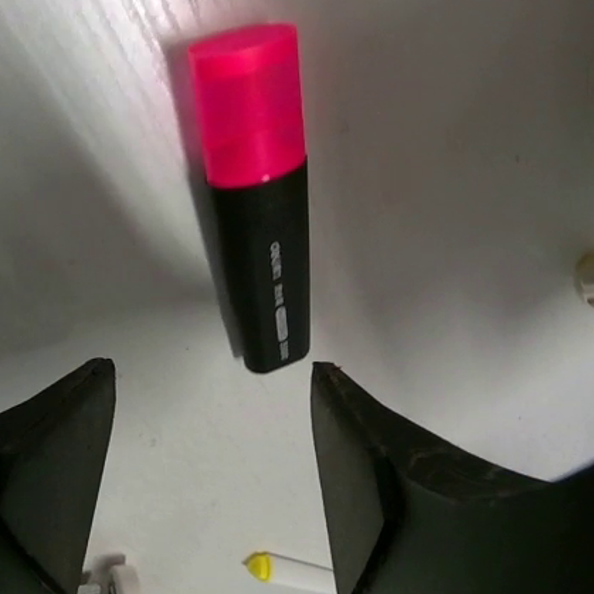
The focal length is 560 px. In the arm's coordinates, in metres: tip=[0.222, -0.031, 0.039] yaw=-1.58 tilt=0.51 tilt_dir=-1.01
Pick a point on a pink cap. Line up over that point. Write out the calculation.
Pink cap: at (245, 70)
Going straight down, the gripper lands at: (173, 314)
Offset right in the image ≈ 0.014 m
Offset up in the image ≈ 0.072 m
Image right, in the arm's axes = (cos(yaw), sin(yaw)) = (cos(-1.58), sin(-1.58)) = (-0.009, -1.000)
Image up, in the arm's axes = (-sin(yaw), cos(yaw)) = (1.000, -0.009)
Move = offset right × image right + offset up × image up = 0.014 × (-0.009, -1.000) + 0.072 × (1.000, -0.009) = (0.072, -0.015) m
New position = tip + move = (0.222, -0.031) + (0.072, -0.015) = (0.294, -0.046) m
Length of the move = √(0.072² + (-0.015)²) = 0.074 m
Lined up before moving (within 0.02 m)? 0.074 ≥ 0.02, so no
